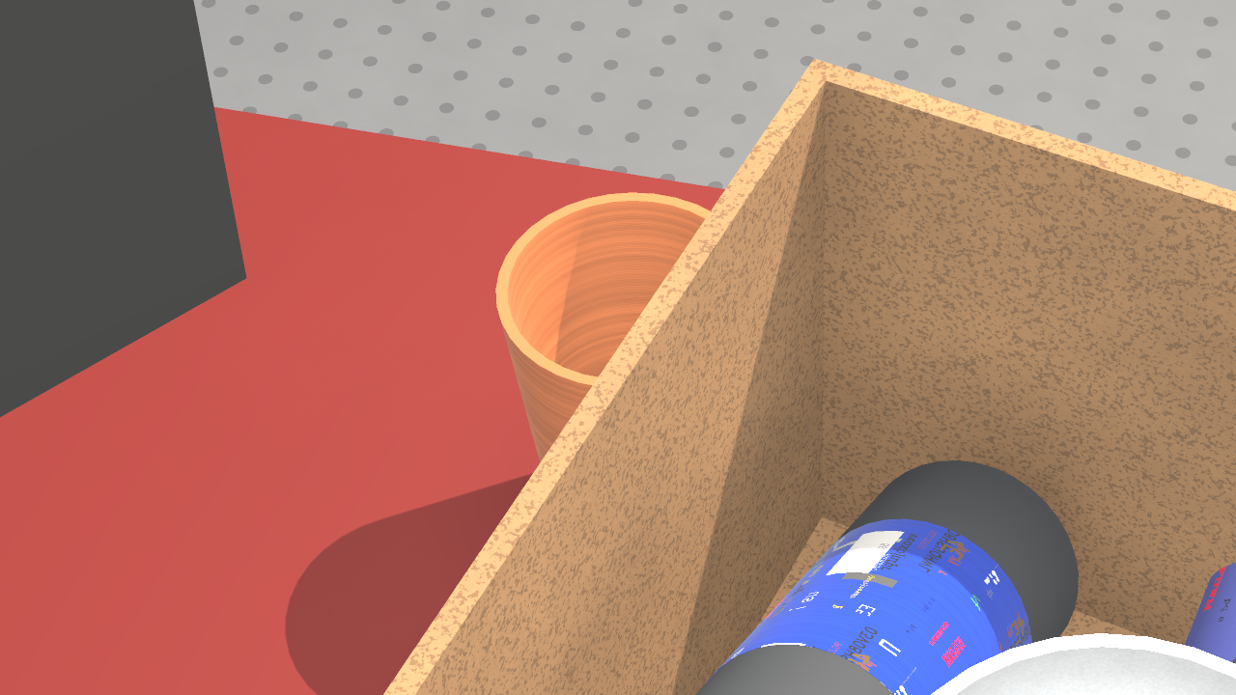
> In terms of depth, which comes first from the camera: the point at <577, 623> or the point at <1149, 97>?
the point at <577, 623>
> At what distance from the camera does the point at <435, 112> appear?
1.9 m
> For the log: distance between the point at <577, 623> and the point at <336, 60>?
1.3 m
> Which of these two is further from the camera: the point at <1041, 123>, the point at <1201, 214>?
the point at <1041, 123>
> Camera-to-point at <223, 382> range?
0.9 m
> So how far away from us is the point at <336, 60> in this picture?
2.0 m
